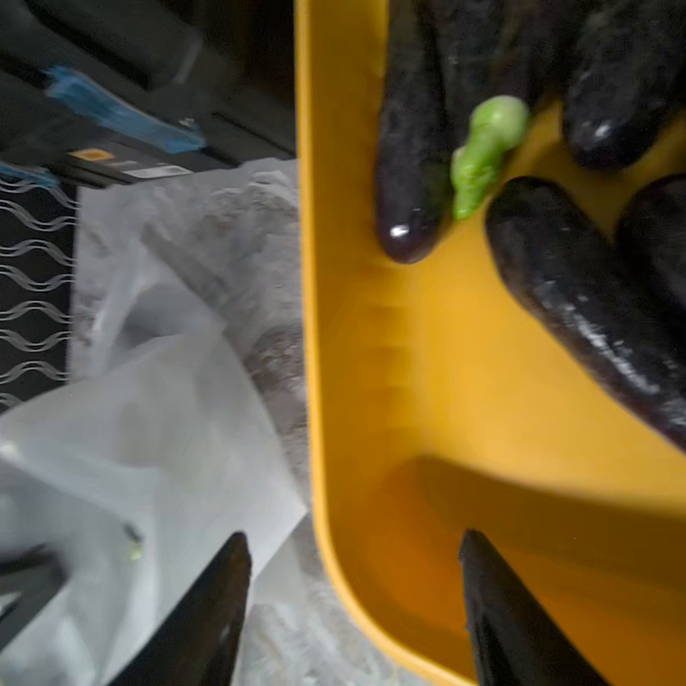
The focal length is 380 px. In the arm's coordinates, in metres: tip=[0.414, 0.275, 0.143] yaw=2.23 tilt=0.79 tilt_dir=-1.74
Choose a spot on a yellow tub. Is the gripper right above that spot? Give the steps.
Yellow tub: pixel (465, 430)
Where the gripper would land: (499, 460)
Error right in the image ≈ -0.018 m
Error up in the image ≈ 0.013 m
Image right, in the arm's axes = (cos(yaw), sin(yaw)) = (cos(2.23), sin(2.23)) = (-0.612, 0.790)
Image up, in the arm's axes = (-sin(yaw), cos(yaw)) = (-0.790, -0.612)
Move = error right * image right + error up * image up = -0.018 * (-0.612, 0.790) + 0.013 * (-0.790, -0.612) = (0.001, -0.022) m
Goal = tip + move = (0.414, 0.275) + (0.001, -0.022) = (0.415, 0.253) m
Length of the move = sqrt(0.001^2 + (-0.022)^2) = 0.022 m
Lined up (within 0.02 m)? 0.022 >= 0.02, so no
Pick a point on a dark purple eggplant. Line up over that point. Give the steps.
Dark purple eggplant: pixel (415, 134)
Where the gripper would land: (499, 460)
Error right in the image ≈ -0.025 m
Error up in the image ≈ 0.152 m
Image right, in the arm's axes = (cos(yaw), sin(yaw)) = (cos(2.23), sin(2.23)) = (-0.612, 0.790)
Image up, in the arm's axes = (-sin(yaw), cos(yaw)) = (-0.790, -0.612)
Move = error right * image right + error up * image up = -0.025 * (-0.612, 0.790) + 0.152 * (-0.790, -0.612) = (-0.105, -0.113) m
Goal = tip + move = (0.414, 0.275) + (-0.105, -0.113) = (0.309, 0.162) m
Length of the move = sqrt((-0.105)^2 + (-0.113)^2) = 0.154 m
Already lined up (within 0.02 m)? 0.154 >= 0.02, so no
